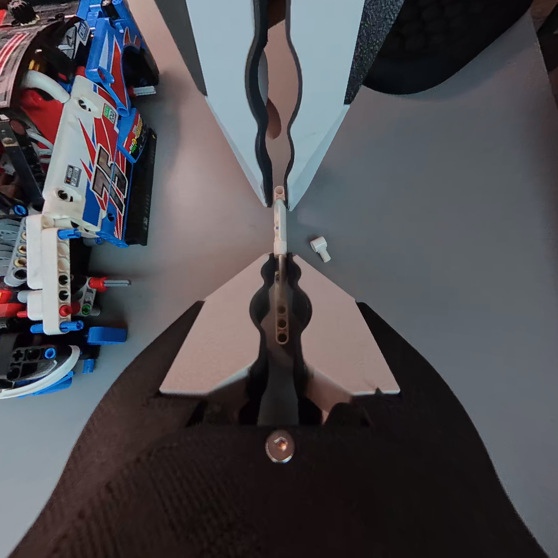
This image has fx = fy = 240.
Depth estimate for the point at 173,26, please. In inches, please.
Depth: 3.7 inches.
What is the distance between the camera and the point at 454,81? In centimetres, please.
18.6 centimetres from the camera.
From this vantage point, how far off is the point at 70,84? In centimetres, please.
Around 15.2 centimetres.
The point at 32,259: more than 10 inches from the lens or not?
Nope
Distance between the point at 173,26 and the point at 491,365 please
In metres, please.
Best guess: 0.214 metres.
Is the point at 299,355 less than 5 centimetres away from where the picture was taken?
Nope
